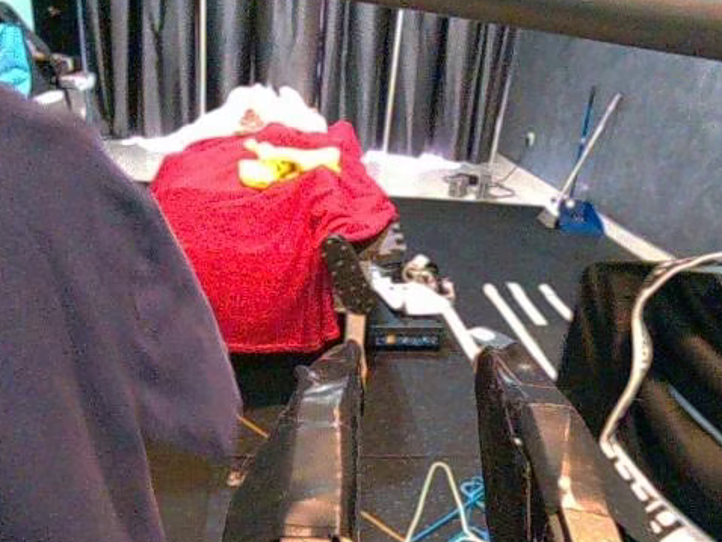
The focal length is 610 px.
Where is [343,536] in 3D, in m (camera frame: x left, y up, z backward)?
(0.002, -0.029, -0.065)

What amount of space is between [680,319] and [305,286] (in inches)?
35.10

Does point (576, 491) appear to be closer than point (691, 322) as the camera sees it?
Yes

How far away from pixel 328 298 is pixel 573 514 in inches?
45.61

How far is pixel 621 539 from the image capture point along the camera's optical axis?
64mm

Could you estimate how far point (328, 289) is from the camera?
121.8 cm

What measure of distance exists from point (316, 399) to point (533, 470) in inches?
1.15

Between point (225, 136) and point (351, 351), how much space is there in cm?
152.8

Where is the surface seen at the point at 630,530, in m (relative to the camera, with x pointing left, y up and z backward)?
(-0.029, -0.028, -0.065)

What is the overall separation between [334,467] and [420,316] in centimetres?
155.7

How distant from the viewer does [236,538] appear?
0.067 m

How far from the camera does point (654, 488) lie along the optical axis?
15.06 inches

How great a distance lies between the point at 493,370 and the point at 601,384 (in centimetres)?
37.1

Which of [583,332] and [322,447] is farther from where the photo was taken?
[583,332]

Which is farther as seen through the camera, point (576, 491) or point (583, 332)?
point (583, 332)

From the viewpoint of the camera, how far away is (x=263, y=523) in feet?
0.217

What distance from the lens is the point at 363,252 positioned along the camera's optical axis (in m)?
1.246

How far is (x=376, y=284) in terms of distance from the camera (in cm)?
162.6

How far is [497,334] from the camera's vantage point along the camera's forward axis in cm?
171.7

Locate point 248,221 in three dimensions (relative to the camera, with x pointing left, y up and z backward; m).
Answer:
(0.228, 0.100, -1.245)

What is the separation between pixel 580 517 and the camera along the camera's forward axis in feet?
0.216
